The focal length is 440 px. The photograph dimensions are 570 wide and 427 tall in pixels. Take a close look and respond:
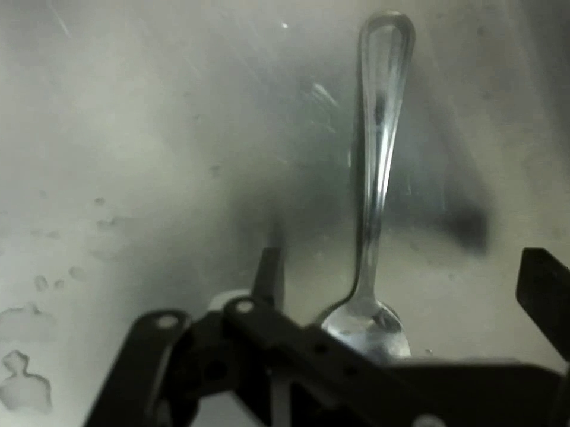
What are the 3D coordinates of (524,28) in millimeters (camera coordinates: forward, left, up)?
(155, -89, 69)

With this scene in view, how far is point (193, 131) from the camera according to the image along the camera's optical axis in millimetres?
170

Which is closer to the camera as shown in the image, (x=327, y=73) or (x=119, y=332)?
(x=327, y=73)

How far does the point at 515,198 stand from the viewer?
0.564 ft

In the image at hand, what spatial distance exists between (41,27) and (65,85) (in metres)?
0.020

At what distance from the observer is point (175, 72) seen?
0.539ft

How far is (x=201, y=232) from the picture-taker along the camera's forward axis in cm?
18.0

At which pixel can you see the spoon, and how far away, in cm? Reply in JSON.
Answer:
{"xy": [377, 172], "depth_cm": 17.1}

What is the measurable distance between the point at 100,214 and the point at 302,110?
0.295ft

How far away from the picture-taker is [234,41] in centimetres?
16.1

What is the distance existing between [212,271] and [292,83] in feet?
0.271

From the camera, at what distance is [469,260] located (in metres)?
0.179

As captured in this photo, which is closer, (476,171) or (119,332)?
(476,171)

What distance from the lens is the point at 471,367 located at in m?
0.092

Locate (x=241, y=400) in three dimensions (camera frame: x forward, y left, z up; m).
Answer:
(0.114, 0.011, -0.048)

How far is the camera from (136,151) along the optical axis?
0.172m

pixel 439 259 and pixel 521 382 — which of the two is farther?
pixel 439 259

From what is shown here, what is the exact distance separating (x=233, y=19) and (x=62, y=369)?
0.531 ft
